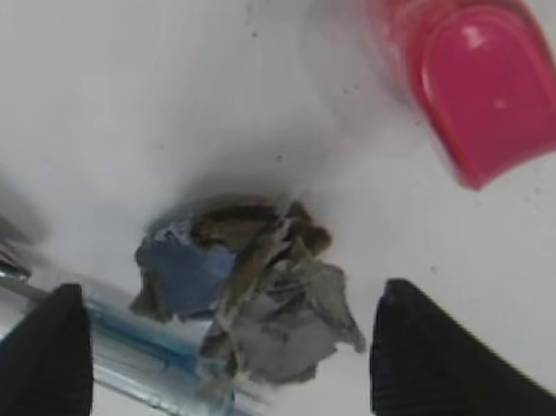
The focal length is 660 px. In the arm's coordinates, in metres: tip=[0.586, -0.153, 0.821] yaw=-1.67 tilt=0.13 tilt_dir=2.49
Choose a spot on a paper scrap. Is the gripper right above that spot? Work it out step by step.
Paper scrap: pixel (244, 288)
Where the gripper would land: (228, 300)
Error right in the image ≈ 0.004 m
Error up in the image ≈ 0.003 m
Image right, in the arm's axes = (cos(yaw), sin(yaw)) = (cos(-1.67), sin(-1.67)) = (-0.099, -0.995)
Image up, in the arm's axes = (-sin(yaw), cos(yaw)) = (0.995, -0.099)
Move = error right × image right + error up × image up = 0.004 × (-0.099, -0.995) + 0.003 × (0.995, -0.099) = (0.003, -0.004) m
New position = tip + move = (0.586, -0.153) + (0.003, -0.004) = (0.589, -0.157) m
Distance to move = √(0.003² + (-0.004)²) = 0.005 m
Lined up (within 0.02 m)? 0.005 < 0.02, so yes
